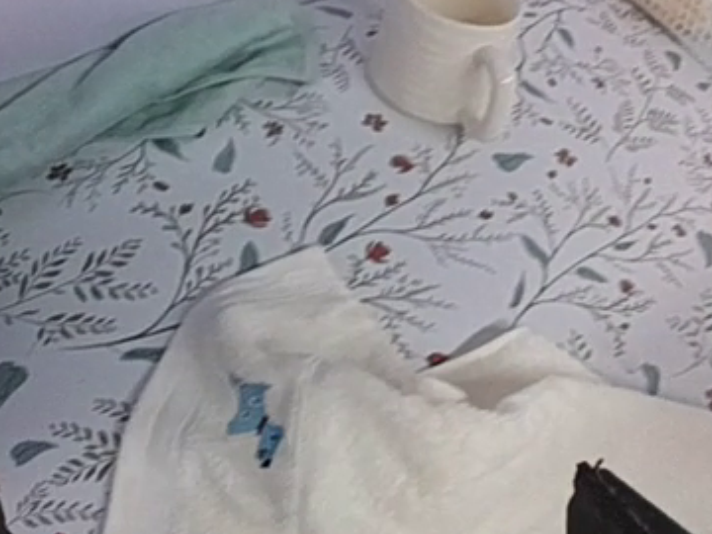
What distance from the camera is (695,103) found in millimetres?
540

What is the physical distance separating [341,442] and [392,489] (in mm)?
31

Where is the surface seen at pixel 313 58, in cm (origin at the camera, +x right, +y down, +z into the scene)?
(-3.0, -15.0, 46.9)

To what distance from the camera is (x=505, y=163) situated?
456mm

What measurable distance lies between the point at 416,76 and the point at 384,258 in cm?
13.0

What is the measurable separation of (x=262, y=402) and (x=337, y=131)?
209mm

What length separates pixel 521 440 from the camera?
0.999 ft

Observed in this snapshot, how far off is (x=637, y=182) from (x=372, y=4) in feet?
0.85

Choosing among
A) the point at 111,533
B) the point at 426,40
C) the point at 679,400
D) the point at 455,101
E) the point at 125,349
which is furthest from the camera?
the point at 455,101

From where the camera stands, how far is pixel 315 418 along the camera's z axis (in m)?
0.28

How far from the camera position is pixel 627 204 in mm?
454

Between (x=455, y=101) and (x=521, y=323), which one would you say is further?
(x=455, y=101)

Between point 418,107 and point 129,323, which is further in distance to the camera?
point 418,107

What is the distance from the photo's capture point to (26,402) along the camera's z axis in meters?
0.31

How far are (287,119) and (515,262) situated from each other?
0.580 feet

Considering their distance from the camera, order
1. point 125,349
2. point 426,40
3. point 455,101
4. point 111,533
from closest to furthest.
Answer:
point 111,533 → point 125,349 → point 426,40 → point 455,101

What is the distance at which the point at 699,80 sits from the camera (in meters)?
0.56

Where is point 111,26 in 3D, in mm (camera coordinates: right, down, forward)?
(-169, -165, 425)

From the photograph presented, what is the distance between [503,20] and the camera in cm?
44.0

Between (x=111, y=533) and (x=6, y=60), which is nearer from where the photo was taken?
(x=111, y=533)

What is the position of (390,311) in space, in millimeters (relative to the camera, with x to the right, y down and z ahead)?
(19, 25, 376)

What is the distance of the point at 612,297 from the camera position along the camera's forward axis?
40.6 centimetres

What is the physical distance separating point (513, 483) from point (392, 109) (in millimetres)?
266
